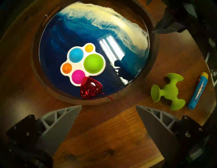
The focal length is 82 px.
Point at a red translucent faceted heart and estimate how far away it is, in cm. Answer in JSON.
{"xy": [90, 88], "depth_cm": 22.6}
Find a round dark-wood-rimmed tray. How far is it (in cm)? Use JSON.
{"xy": [54, 76], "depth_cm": 25.5}
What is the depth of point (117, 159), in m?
0.245
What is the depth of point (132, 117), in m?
0.253
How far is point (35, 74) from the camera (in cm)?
22.6
